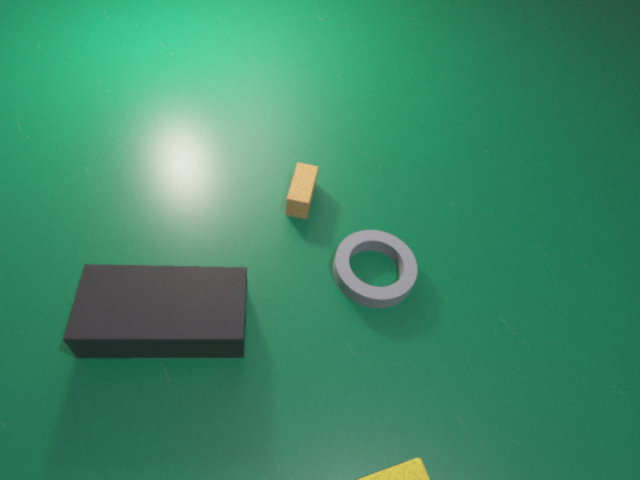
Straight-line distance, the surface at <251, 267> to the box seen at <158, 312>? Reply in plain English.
It's about 15.0 centimeters.
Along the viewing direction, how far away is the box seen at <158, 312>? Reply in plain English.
I'd estimate 53.9 centimeters.
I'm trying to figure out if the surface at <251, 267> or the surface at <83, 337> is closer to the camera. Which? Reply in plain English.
The surface at <83, 337>, it seems.
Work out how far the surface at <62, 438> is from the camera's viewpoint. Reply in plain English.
Its depth is about 49.9 centimeters.
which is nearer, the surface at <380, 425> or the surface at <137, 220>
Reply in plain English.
The closer one is the surface at <380, 425>.
